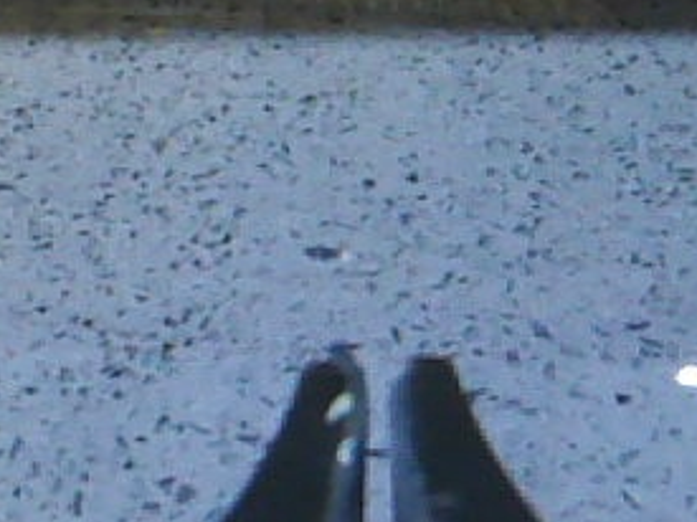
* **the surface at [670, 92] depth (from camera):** 227 mm
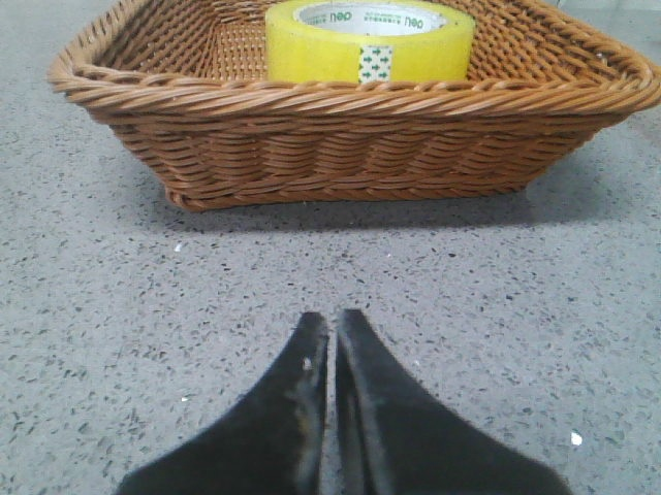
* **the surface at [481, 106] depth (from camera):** 182 mm
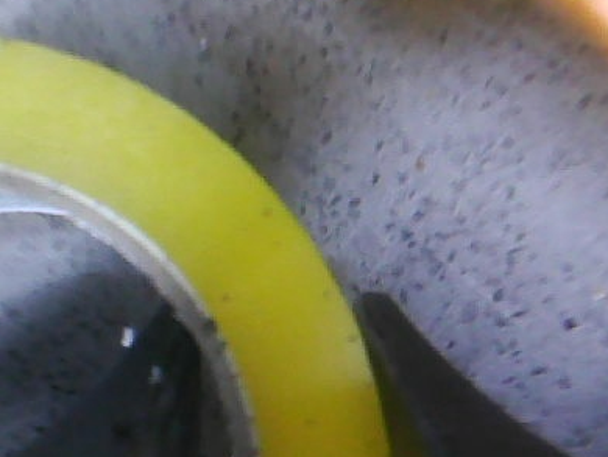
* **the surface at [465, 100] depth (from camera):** 147 mm
